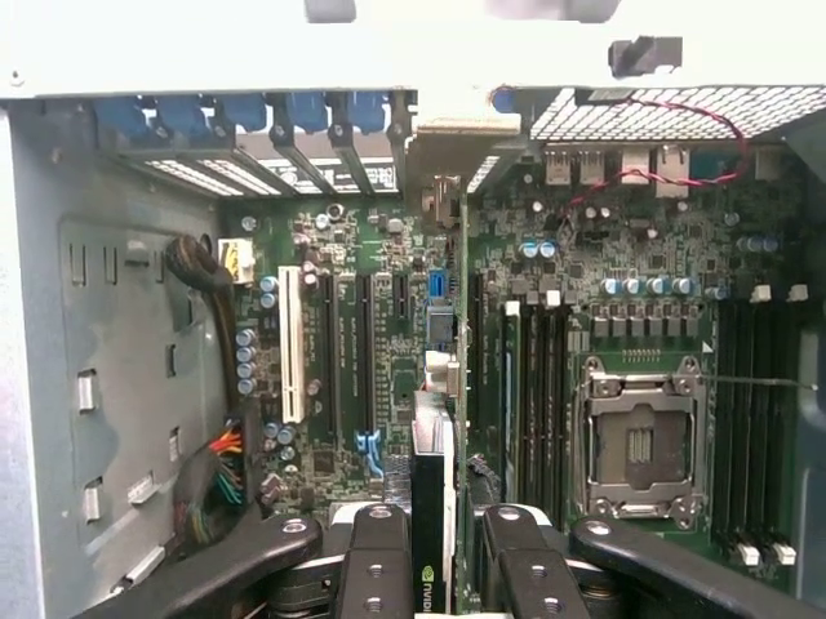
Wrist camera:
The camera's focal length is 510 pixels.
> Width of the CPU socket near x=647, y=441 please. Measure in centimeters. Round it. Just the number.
7
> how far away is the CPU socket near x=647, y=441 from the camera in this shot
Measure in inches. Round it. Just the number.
11
